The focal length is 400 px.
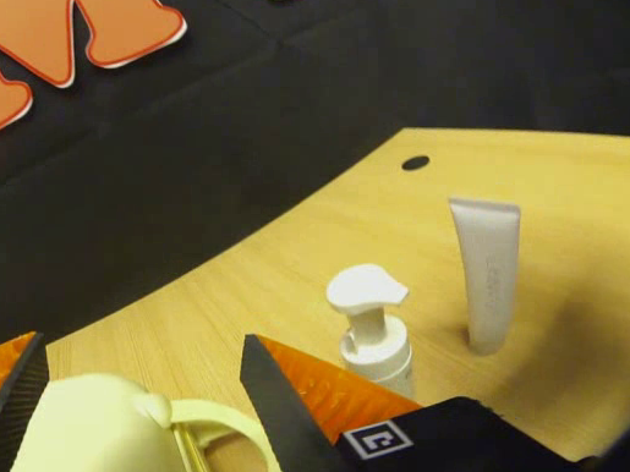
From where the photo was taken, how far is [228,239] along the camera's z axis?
0.267 meters

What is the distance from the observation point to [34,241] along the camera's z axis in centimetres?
18.8

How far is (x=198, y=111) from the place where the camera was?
217 millimetres

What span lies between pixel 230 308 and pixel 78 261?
103mm

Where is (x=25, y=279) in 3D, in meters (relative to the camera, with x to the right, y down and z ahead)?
(-0.177, 0.039, 0.193)

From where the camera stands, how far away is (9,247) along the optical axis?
0.179 metres

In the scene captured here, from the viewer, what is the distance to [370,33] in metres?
0.281

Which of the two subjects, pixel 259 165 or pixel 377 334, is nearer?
pixel 377 334

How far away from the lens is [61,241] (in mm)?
199

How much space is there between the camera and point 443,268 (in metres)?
0.182

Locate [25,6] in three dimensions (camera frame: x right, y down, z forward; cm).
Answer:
(-14.3, -14.2, 12.8)

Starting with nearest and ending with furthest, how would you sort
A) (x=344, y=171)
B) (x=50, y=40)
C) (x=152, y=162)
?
(x=50, y=40) → (x=152, y=162) → (x=344, y=171)

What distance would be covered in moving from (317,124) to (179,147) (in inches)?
4.20

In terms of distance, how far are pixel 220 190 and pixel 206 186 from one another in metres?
0.011

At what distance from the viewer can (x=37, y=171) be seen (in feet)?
0.565

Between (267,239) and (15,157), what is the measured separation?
0.173 m

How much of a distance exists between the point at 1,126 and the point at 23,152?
2.2cm

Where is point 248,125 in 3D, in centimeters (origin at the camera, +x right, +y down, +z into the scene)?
(-4.1, -8.2, 24.2)

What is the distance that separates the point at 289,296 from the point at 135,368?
94mm

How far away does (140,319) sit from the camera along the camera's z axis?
0.227 metres

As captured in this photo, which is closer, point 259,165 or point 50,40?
point 50,40

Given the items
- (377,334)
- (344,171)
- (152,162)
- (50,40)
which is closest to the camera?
(377,334)

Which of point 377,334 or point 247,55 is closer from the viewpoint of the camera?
point 377,334
